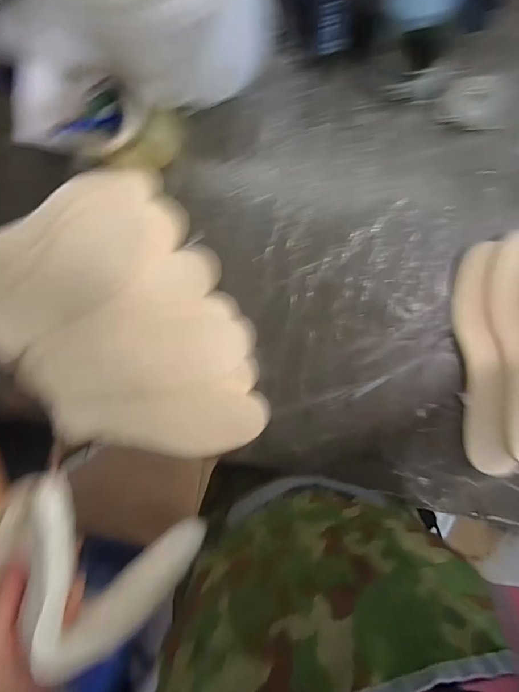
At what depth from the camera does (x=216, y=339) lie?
1.657ft

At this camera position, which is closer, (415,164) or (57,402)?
(415,164)

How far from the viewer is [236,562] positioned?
0.31 metres

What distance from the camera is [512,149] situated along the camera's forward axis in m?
0.43

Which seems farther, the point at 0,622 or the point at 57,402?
the point at 57,402

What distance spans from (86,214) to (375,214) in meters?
0.36

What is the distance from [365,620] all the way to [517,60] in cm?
56.5

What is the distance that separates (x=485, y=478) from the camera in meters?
0.46

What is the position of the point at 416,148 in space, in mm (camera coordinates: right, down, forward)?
(199, -249, 449)

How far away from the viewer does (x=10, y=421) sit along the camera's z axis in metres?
0.63

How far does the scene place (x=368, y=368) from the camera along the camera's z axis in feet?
1.59

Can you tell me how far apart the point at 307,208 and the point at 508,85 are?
266 mm

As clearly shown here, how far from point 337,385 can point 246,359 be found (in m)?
0.12

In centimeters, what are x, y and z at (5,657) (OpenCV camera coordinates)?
(-19.2, 23.5, 31.2)

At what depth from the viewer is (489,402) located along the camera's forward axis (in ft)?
1.49

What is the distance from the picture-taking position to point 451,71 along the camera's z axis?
413 mm

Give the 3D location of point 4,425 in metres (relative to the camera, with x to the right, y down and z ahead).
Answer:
(-0.403, 0.124, 0.629)

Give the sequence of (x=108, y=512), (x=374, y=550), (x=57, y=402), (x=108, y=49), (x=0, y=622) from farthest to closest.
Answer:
(x=108, y=512)
(x=57, y=402)
(x=108, y=49)
(x=0, y=622)
(x=374, y=550)

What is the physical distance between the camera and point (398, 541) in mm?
278

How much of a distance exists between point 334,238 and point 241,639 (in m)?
0.40

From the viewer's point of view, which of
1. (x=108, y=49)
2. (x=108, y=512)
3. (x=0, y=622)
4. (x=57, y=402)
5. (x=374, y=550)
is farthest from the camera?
(x=108, y=512)

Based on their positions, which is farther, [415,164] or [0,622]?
[415,164]

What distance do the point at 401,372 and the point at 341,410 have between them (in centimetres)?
9.3
